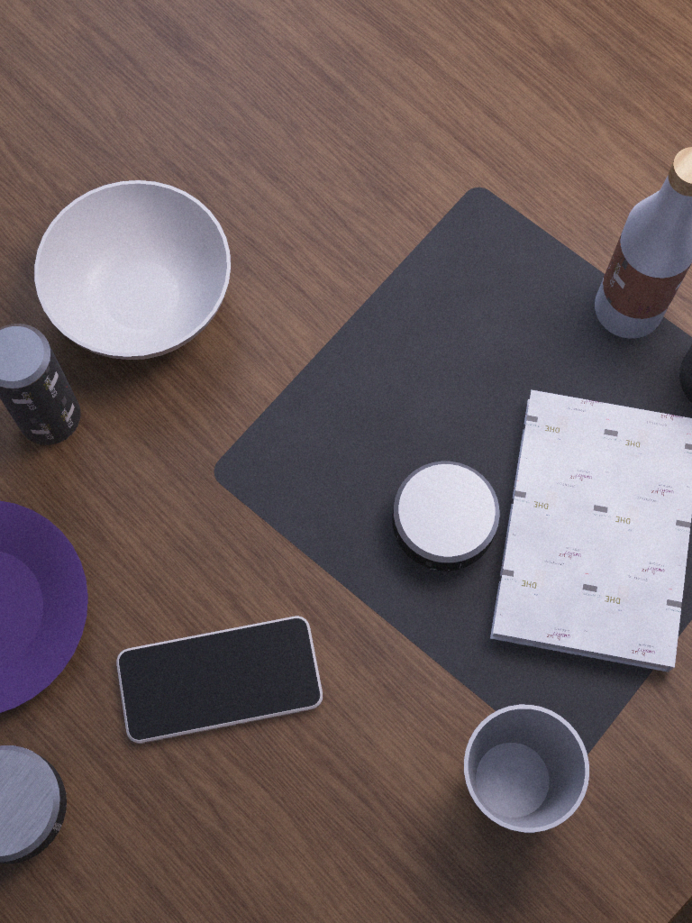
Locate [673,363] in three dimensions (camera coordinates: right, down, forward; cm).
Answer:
(28.0, -8.4, 116.1)

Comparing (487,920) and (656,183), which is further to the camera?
(656,183)

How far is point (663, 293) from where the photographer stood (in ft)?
3.570

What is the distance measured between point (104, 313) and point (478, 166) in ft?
1.181

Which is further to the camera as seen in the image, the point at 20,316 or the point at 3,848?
the point at 20,316

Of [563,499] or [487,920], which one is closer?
[487,920]

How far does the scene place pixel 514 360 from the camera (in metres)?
1.161

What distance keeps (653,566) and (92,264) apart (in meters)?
0.540

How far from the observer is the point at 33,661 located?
3.497ft

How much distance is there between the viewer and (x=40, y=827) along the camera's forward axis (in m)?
1.001

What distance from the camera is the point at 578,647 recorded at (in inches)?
41.68

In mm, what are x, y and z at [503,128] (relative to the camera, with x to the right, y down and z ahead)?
(143, -304, 1237)

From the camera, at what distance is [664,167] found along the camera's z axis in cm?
122.4

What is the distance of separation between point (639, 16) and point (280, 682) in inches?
27.95

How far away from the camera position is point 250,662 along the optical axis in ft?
3.505

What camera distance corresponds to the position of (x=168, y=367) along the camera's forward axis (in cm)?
115.9

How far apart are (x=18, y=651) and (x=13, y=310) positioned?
30.0cm
